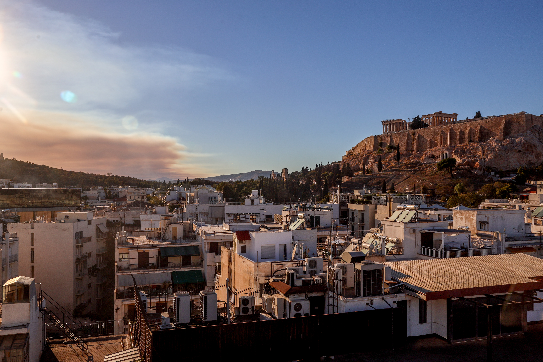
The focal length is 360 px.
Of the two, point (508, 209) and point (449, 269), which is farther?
point (508, 209)

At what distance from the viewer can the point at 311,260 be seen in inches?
441

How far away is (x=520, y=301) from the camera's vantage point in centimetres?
1001

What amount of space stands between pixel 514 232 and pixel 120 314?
20369 mm

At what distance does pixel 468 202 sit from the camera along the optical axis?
4756 cm

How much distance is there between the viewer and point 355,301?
29.1ft

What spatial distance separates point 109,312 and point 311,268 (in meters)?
20.6

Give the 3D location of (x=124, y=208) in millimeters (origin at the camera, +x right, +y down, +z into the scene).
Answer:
(-16743, 3164, 41531)

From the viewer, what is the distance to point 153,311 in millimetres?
18312

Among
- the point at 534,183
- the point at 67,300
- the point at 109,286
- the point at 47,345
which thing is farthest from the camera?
the point at 534,183

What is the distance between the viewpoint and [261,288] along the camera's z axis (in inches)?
528

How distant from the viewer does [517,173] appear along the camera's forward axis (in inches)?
3073

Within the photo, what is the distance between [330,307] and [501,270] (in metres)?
5.54

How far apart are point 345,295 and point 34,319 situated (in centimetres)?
903

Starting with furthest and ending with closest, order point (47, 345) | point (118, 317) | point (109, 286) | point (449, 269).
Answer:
point (109, 286) → point (118, 317) → point (47, 345) → point (449, 269)

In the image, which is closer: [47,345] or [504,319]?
[504,319]

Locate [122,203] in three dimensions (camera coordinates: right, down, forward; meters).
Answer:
(-26.91, 3.98, 65.69)

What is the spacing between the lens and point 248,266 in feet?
47.6

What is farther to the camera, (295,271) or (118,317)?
(118,317)

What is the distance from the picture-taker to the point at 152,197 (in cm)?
7994

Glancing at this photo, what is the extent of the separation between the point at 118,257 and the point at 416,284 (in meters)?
16.8

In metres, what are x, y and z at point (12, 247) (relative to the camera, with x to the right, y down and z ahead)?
(-12.99, 3.31, 18.28)

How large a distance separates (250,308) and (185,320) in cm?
182
